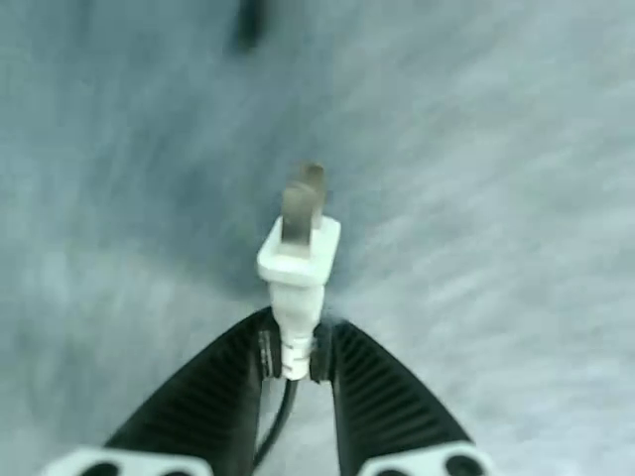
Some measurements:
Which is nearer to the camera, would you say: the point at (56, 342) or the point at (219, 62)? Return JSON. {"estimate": "point at (219, 62)"}
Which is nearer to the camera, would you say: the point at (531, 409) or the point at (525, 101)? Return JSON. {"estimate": "point at (525, 101)"}
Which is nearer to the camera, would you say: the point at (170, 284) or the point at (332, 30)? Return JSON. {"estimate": "point at (332, 30)"}
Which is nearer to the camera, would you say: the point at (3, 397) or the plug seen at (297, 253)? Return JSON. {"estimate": "plug seen at (297, 253)"}
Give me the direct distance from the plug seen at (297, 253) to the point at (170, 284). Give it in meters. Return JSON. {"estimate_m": 0.049}
